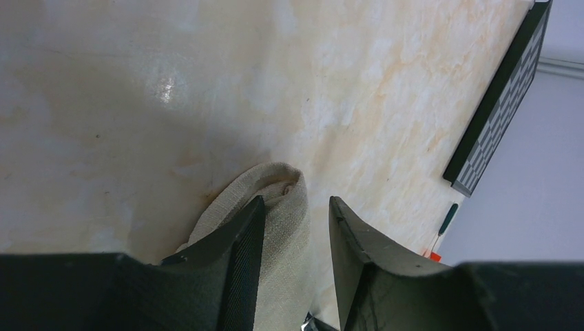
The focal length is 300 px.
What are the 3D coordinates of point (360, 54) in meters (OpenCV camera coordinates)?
(0.038, -0.067, 0.178)

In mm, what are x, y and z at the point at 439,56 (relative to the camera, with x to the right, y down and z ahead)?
(131, -99, 270)

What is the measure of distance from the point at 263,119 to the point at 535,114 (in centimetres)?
92.1

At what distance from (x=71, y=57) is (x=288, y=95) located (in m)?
0.088

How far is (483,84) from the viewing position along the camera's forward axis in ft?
1.433

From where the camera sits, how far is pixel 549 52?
710mm

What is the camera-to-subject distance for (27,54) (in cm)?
7.4

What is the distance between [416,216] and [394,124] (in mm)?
267

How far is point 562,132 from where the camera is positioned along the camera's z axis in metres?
0.749

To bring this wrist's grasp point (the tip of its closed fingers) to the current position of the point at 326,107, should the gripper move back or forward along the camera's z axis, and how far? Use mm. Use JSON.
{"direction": "forward", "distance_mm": 26}

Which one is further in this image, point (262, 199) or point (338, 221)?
point (262, 199)

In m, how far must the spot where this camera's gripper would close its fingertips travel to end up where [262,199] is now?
0.017

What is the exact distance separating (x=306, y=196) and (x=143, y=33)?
0.108 m

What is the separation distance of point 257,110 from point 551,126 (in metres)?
0.927

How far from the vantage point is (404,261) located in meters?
0.070

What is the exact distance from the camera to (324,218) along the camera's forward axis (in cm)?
23.4

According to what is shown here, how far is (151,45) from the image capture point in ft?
0.306

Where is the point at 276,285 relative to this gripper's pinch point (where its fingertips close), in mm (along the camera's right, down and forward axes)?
(-12, 50, 22)

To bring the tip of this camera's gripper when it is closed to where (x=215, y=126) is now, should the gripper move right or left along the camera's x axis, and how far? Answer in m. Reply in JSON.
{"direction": "left", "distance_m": 0.034}

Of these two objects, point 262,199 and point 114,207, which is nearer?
point 114,207

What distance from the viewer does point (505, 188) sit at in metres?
0.815

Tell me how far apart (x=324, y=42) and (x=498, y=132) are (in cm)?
63.6

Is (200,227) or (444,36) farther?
(444,36)

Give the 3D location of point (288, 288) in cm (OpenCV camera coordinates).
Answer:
(-0.5, 7.6, 18.3)

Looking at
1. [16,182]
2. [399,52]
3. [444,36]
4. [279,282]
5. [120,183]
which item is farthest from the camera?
[444,36]

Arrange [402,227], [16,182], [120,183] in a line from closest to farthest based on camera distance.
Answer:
[16,182], [120,183], [402,227]

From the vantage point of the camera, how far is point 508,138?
0.817 meters
